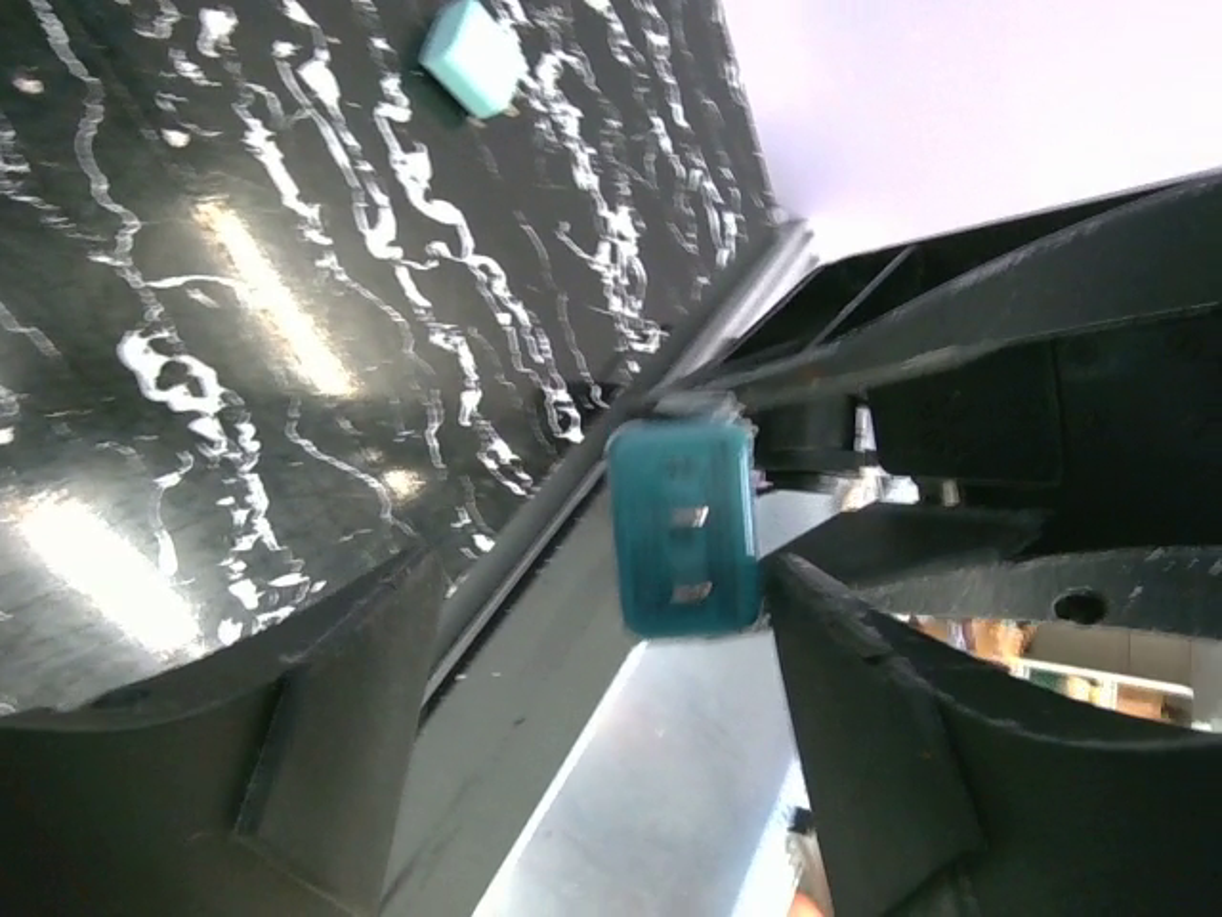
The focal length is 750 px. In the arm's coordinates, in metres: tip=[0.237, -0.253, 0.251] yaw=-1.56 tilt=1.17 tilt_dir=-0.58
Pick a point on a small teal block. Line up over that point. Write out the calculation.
Small teal block: pixel (472, 56)
Spot straight below the gripper: (604, 562)
Gap right in the picture: about 0.147 m (as if seen from straight overhead; perspective puts the point's pixel left of the landing spot)
Gap up in the picture: about 0.237 m
Picture right, in the arm's axes = (cos(yaw), sin(yaw)) = (cos(-1.56), sin(-1.56)) = (0.011, -1.000)
Picture up, in the arm's axes = (-sin(yaw), cos(yaw)) = (1.000, 0.011)
Move = gap right * picture right + gap up * picture up = 0.147 * (0.011, -1.000) + 0.237 * (1.000, 0.011) = (0.239, -0.144) m
Target = tip + move = (0.237, -0.253) + (0.239, -0.144) = (0.476, -0.397) m
Distance to move = sqrt(0.239^2 + (-0.144)^2) = 0.279 m
Lined up to begin with (within 0.02 m)? 0.279 >= 0.02, so no
